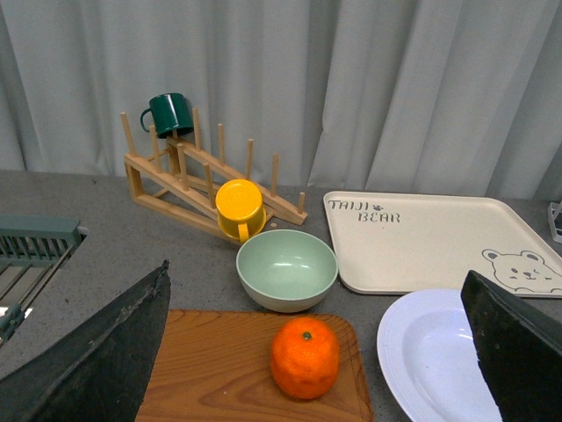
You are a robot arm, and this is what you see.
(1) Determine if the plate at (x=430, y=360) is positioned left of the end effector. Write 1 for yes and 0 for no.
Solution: 0
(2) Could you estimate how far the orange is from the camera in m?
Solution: 0.329m
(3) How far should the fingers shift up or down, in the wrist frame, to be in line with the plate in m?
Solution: down by 0.288m
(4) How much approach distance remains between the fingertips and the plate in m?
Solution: 0.193m
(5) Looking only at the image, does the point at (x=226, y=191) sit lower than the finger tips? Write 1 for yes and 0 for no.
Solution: 0
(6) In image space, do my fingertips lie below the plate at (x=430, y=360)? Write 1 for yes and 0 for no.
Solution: 0
